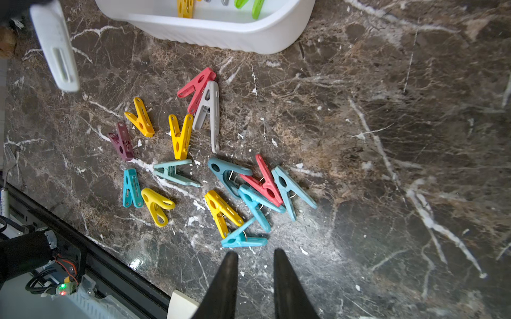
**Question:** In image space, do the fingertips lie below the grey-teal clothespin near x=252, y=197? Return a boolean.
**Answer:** true

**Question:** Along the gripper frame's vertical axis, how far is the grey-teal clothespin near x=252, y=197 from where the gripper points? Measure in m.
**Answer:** 0.04 meters down

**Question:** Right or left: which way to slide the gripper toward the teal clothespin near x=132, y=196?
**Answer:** left

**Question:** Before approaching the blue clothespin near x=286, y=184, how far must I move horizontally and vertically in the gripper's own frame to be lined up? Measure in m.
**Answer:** 0.03 meters to the right, 0.02 meters down

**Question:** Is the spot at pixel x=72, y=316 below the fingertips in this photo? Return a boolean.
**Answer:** true

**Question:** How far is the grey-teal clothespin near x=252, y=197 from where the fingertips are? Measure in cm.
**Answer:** roughly 10 centimeters

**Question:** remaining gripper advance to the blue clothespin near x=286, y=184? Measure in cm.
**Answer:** roughly 10 centimeters

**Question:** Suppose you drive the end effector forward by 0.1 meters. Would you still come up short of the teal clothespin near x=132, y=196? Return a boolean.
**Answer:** true

